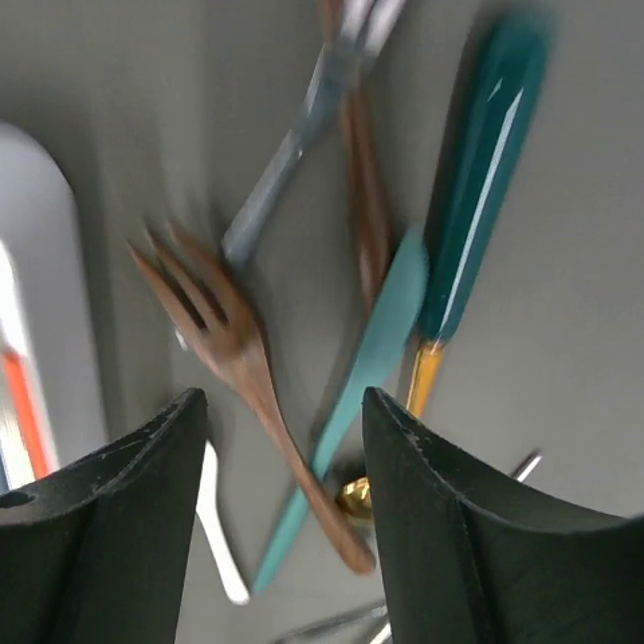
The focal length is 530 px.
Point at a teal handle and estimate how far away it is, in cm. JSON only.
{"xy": [513, 61], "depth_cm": 11.3}
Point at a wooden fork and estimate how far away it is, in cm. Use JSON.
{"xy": [226, 338], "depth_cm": 15.7}
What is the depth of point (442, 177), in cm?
13.6
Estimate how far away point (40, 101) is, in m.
0.127
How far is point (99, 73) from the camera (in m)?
0.123
